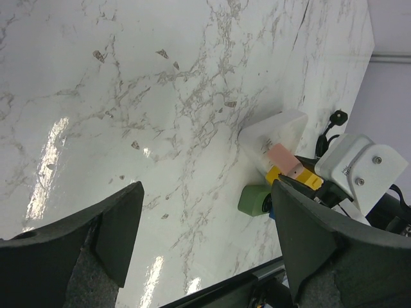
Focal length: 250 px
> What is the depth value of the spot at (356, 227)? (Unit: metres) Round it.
0.08
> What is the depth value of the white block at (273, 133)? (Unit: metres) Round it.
0.37
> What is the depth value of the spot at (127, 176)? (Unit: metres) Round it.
0.25
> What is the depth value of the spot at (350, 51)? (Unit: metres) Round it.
0.64
